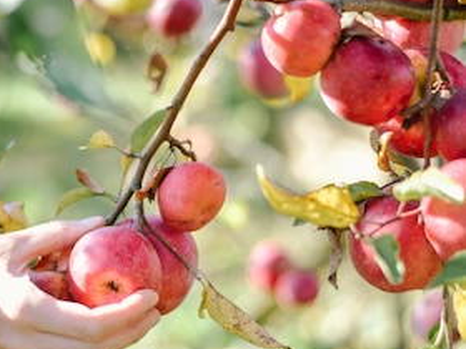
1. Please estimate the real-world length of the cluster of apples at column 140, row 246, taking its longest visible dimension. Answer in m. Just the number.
0.141
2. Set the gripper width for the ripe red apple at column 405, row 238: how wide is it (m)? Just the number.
0.067
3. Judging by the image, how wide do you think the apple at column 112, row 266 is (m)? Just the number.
0.064
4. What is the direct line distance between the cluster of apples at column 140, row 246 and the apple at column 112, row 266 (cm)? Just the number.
2.7
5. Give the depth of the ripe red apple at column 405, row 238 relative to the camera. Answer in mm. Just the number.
1218
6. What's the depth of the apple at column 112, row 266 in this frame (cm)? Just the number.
127.9
